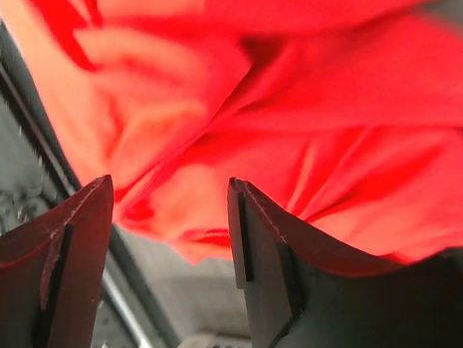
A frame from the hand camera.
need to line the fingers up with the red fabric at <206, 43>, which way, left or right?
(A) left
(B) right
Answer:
B
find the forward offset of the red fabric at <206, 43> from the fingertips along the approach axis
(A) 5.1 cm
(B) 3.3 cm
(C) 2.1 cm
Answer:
A
